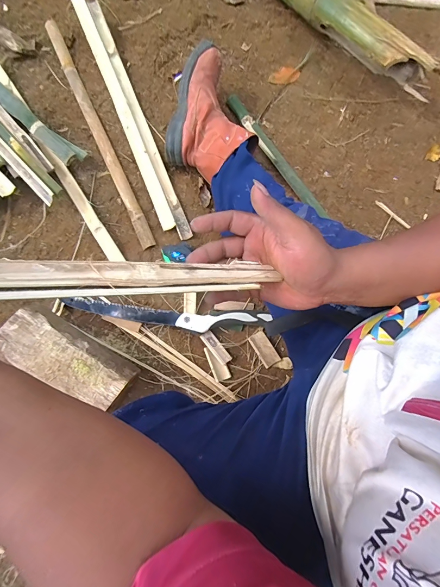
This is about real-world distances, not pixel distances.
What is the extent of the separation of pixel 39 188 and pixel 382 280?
78.4cm

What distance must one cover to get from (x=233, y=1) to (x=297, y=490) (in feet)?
4.33

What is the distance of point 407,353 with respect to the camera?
0.760ft

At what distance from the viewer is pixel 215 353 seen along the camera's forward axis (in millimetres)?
723

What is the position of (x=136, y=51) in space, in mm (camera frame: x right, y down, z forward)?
(-248, -718, 901)

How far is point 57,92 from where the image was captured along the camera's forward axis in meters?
0.87

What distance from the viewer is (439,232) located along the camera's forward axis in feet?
0.98

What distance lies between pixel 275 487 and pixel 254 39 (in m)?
1.18

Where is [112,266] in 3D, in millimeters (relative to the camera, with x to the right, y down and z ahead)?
(-85, -21, 240)

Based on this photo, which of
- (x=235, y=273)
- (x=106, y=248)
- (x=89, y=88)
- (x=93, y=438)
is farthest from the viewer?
(x=89, y=88)

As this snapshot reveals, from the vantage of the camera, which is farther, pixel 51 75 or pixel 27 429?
pixel 51 75

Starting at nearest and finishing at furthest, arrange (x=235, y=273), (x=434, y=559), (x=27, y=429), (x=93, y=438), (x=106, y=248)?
(x=434, y=559)
(x=27, y=429)
(x=93, y=438)
(x=235, y=273)
(x=106, y=248)

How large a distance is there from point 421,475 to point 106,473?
0.18 m

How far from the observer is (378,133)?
2.850 ft

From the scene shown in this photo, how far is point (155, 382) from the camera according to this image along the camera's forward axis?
0.72m

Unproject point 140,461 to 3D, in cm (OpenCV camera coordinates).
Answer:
(-5.6, 11.9, 21.5)

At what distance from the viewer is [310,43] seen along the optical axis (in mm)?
941

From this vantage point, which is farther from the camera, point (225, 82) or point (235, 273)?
point (225, 82)

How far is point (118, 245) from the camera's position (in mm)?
769

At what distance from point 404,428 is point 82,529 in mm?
205

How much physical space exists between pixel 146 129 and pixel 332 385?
32.37 inches

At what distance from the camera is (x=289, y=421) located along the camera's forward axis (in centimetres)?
35.4

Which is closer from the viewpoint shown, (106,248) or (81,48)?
(106,248)
